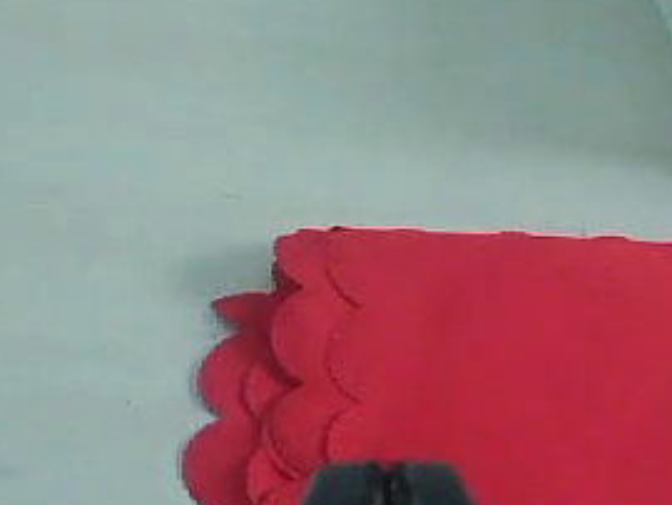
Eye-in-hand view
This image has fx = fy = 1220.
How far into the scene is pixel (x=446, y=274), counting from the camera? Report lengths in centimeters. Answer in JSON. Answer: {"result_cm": 41.7}
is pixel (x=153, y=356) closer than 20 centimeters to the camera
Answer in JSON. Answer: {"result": false}
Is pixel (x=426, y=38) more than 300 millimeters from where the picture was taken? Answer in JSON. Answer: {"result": true}
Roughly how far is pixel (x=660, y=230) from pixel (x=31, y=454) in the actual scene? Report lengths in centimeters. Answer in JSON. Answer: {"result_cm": 24.8}
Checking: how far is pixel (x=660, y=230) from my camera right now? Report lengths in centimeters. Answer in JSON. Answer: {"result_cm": 46.6}
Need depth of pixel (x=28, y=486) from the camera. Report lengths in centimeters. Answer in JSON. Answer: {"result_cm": 34.3}
